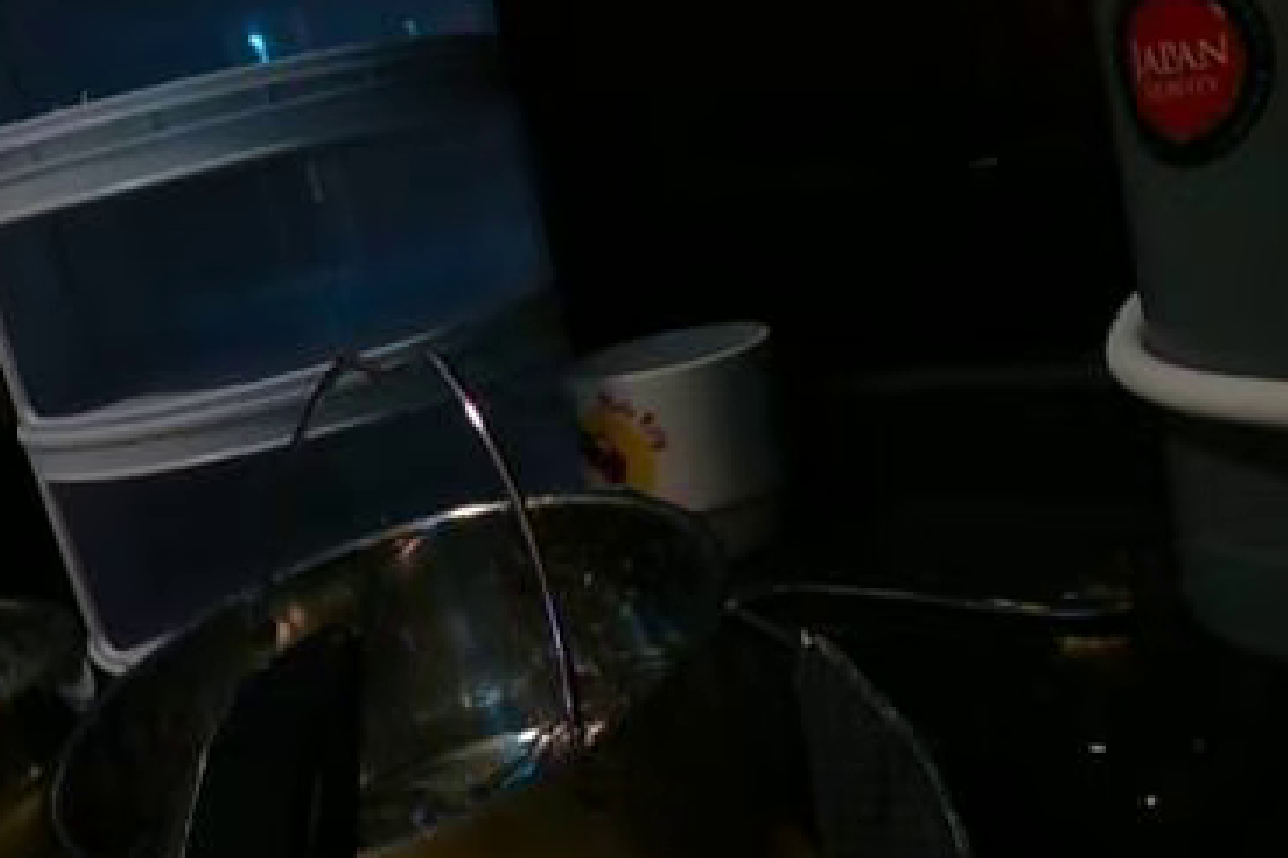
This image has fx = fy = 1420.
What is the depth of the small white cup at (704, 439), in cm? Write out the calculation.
Real size ≈ 7.2 cm
Opposite edges: (586, 452), (773, 432)
Size in pixels = sqrt((773 - 586)^2 + (452 - 432)^2) = 188 px
Distance = focal length * real size / size in pixels = 1420 * 7.2 / 188 = 54.4 cm
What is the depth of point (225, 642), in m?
0.364
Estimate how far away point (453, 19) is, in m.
0.583
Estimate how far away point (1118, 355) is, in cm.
38.6
